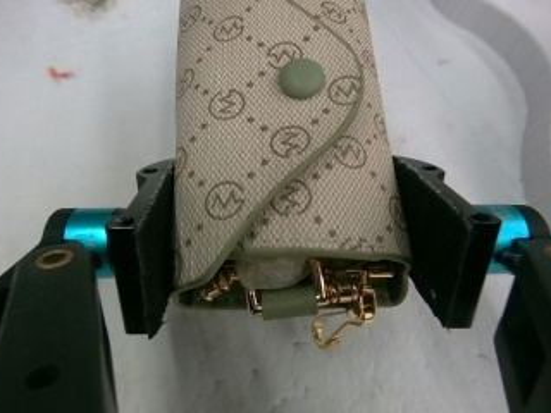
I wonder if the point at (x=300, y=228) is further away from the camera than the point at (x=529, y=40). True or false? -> false
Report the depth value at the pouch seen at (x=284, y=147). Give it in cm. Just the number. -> 8.5
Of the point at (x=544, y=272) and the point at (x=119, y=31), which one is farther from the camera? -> point at (x=119, y=31)
